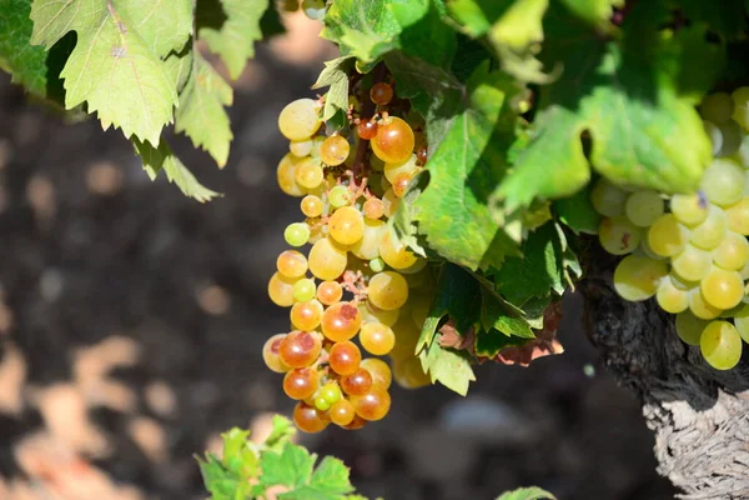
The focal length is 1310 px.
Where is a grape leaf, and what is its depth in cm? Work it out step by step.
Position in the image: (614, 114)
Opposite edges: (497, 191), (719, 49)
Size in pixels = √((719 − 497)² + (191 − 49)²) = 264 px
Real size ≈ 7.9 cm
Distance from the camera = focal length × real size ÷ size in pixels = 1310 × 7.9 ÷ 264 = 39.2 cm
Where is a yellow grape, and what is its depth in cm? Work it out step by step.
Position in the image: (638, 278)
Opposite edges: (614, 288), (664, 265)
Size in pixels = √((664 − 614)² + (288 − 265)²) = 55 px
Real size ≈ 2.0 cm
Distance from the camera = focal length × real size ÷ size in pixels = 1310 × 2.0 ÷ 55 = 47.6 cm
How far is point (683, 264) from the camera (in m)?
0.457
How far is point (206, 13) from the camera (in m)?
0.597
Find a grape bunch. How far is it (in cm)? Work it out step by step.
Position in the image: (350, 261)
Opposite edges: (342, 426), (360, 81)
Size in pixels = √((360 − 342)² + (426 − 81)²) = 345 px
Real size ≈ 13.7 cm
Distance from the camera = focal length × real size ÷ size in pixels = 1310 × 13.7 ÷ 345 = 52.0 cm
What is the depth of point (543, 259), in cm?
45.9
